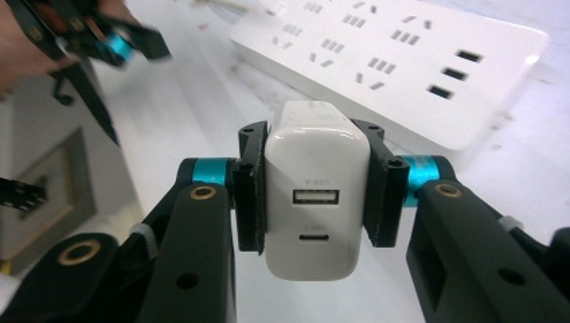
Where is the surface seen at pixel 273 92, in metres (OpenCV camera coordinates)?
(-0.010, -0.060, 0.253)

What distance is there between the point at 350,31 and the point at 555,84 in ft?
0.42

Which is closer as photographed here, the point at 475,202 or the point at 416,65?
the point at 475,202

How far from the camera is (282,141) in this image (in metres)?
0.09

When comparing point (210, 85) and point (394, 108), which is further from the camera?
point (210, 85)

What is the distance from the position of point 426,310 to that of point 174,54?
1.142ft

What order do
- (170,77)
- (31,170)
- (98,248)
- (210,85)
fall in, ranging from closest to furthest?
(98,248), (210,85), (170,77), (31,170)

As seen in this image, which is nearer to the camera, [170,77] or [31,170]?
[170,77]

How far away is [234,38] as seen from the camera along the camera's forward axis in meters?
0.26

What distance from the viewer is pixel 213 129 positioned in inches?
10.29

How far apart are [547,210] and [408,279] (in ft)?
0.26

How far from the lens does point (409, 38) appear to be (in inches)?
7.39

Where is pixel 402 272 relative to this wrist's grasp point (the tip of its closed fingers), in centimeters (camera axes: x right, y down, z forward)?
(5.7, 5.5, 4.9)

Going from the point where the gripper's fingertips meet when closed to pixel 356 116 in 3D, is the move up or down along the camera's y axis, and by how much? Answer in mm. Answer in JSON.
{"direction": "up", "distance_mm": 37}

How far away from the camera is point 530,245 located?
0.215ft

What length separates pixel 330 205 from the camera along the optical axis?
0.09 metres

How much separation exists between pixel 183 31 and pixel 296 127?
0.32 meters

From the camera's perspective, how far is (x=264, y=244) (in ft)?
0.33

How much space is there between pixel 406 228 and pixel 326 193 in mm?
101

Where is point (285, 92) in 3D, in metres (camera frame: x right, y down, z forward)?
(0.001, -0.058, 0.248)

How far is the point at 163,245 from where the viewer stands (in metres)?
0.06

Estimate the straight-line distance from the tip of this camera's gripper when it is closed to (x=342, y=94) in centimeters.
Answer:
9.7

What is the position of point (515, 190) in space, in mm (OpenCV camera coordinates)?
(126, 16, 158)

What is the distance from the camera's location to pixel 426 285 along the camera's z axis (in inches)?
2.81

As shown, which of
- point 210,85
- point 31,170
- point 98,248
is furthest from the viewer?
point 31,170

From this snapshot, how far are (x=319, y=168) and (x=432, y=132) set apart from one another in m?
0.10

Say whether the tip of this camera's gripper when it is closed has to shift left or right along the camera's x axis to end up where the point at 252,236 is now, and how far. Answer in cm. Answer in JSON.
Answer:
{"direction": "left", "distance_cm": 1.9}
